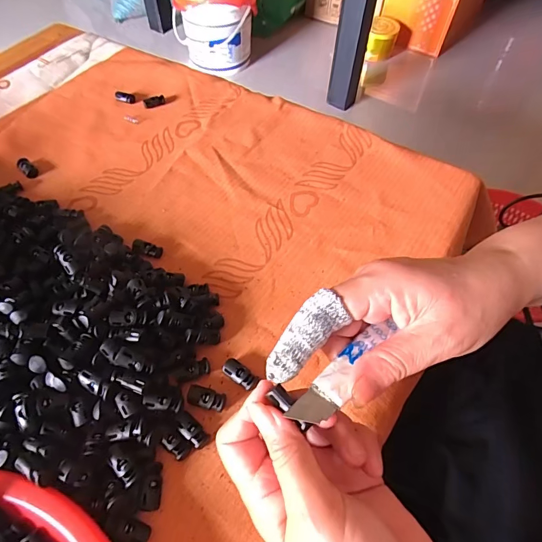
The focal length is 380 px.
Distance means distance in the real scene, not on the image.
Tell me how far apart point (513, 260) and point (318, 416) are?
13.7cm

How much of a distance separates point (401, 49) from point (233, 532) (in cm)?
173.5

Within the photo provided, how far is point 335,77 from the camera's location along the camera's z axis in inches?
50.10

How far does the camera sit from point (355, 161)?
43.2 cm

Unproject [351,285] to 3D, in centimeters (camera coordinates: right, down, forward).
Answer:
(4.2, 0.8, 20.5)

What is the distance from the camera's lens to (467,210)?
392mm

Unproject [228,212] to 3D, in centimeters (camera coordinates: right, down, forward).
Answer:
(-4.3, -5.9, 38.7)

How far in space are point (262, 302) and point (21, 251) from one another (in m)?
0.212

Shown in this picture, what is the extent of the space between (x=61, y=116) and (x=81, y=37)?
0.174m

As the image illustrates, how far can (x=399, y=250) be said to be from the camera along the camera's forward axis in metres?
0.359

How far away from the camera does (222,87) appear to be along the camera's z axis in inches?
19.95

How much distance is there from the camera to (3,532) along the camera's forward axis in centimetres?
21.6

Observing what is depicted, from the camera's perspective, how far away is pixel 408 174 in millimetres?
422

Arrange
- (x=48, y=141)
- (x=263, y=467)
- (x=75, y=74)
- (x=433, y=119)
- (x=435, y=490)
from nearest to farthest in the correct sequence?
(x=263, y=467), (x=435, y=490), (x=48, y=141), (x=75, y=74), (x=433, y=119)

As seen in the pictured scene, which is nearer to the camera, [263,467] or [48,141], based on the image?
[263,467]

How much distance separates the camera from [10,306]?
275mm

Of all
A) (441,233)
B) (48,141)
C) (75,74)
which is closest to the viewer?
(441,233)

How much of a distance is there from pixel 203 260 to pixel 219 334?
0.079 meters

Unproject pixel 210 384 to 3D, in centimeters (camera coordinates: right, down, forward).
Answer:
(-4.6, 8.6, 28.8)

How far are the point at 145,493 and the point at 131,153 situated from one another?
0.346 metres

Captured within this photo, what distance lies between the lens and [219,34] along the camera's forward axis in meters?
1.280

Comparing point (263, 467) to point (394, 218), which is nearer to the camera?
point (263, 467)

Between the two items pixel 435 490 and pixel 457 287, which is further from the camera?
pixel 435 490
